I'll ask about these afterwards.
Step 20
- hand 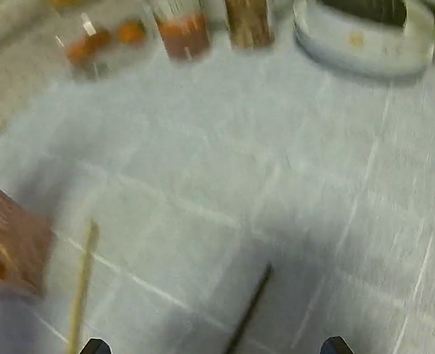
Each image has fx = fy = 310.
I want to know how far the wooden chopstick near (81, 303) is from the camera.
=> About 0.220 metres.
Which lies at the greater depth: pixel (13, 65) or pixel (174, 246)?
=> Pixel (13, 65) is more distant.
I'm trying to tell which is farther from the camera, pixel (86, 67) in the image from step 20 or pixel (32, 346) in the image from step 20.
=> I think pixel (86, 67) in the image from step 20.
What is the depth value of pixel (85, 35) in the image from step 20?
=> The depth is 0.359 metres.
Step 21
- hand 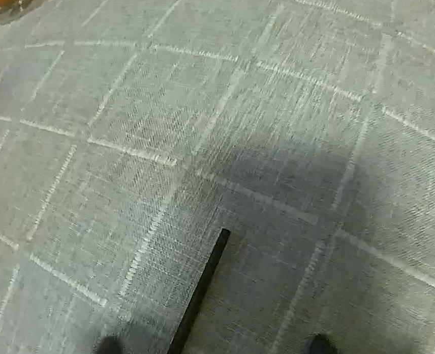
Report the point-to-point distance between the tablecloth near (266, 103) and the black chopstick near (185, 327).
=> Around 0.113 metres, point to point.
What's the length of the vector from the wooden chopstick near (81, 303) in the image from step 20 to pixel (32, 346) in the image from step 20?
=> Around 0.064 metres, point to point.
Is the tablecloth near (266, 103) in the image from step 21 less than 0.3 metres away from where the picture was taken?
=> yes
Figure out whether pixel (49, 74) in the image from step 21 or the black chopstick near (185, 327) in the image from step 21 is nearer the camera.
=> It's the black chopstick near (185, 327) in the image from step 21.
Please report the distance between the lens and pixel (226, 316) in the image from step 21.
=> That's 0.119 metres.
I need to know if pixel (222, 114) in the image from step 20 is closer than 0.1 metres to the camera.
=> no
